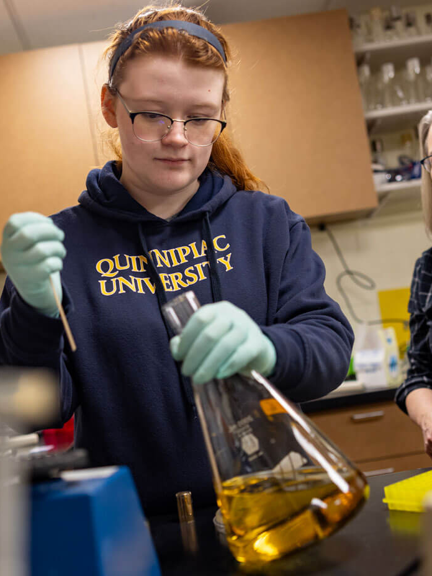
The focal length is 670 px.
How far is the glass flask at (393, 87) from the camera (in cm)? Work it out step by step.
Opposite edges: (383, 63), (394, 106)
Real size ~ 19.6 cm
Size in the image = sqrt((394 - 383)**2 + (106 - 63)**2) = 44 px
Depth = focal length * real size / size in the image = 670 * 19.6 / 44 = 298.5 cm
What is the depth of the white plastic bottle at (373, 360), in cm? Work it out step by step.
Opposite edges: (368, 324), (372, 389)
Real size ~ 25.0 cm
Size in the image = sqrt((372 - 368)**2 + (389 - 324)**2) = 65 px
Depth = focal length * real size / size in the image = 670 * 25.0 / 65 = 257.7 cm
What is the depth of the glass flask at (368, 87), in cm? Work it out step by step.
Opposite edges: (364, 63), (371, 110)
Real size ~ 21.2 cm
Size in the image = sqrt((371 - 364)**2 + (110 - 63)**2) = 48 px
Depth = focal length * real size / size in the image = 670 * 21.2 / 48 = 295.9 cm
